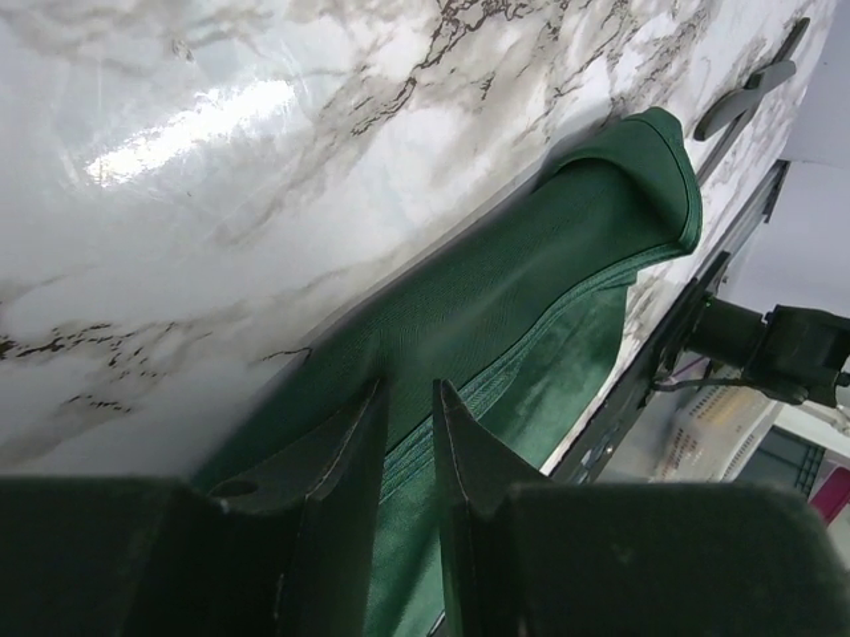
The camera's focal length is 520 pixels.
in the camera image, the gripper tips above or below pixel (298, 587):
above
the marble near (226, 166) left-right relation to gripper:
left
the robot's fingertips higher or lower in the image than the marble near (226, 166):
lower
